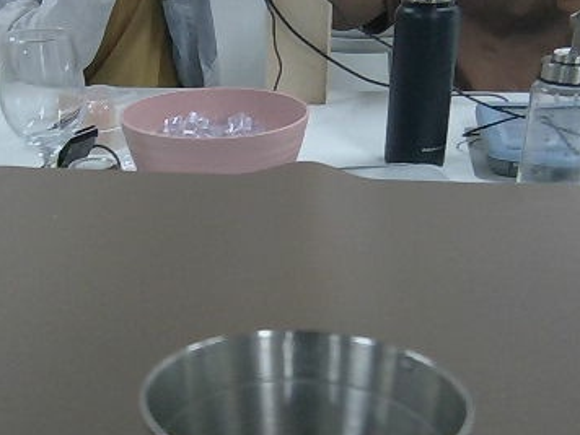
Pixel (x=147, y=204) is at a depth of twenty-one inches.
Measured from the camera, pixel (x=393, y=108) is thirty-five inches away.
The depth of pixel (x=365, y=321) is fifteen inches.
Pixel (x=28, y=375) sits fourteen inches from the camera.
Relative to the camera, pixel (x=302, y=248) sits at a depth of eighteen inches.
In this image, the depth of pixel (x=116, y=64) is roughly fifty-three inches.
